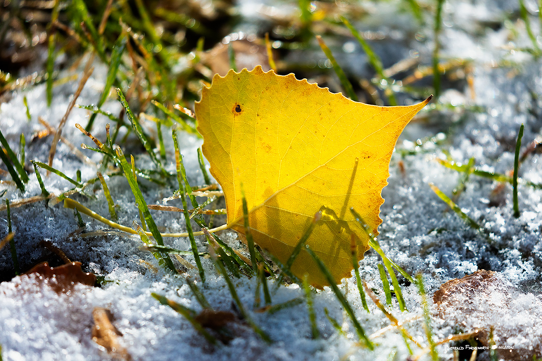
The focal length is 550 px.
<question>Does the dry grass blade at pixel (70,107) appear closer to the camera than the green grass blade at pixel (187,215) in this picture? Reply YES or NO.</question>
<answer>NO</answer>
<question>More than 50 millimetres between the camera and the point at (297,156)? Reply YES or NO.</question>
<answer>YES</answer>
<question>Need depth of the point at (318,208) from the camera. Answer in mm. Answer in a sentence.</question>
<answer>The distance from the camera to the point at (318,208) is 135 millimetres.</answer>
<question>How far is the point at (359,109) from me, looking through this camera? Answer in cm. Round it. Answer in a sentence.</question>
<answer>In camera coordinates, the point at (359,109) has a depth of 13 centimetres.</answer>
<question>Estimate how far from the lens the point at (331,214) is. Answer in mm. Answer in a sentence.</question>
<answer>The range from the camera to the point at (331,214) is 135 millimetres.</answer>
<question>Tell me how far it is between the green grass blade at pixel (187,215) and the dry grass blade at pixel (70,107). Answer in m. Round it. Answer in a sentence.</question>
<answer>A straight line from the green grass blade at pixel (187,215) to the dry grass blade at pixel (70,107) would be 0.06 metres long.</answer>
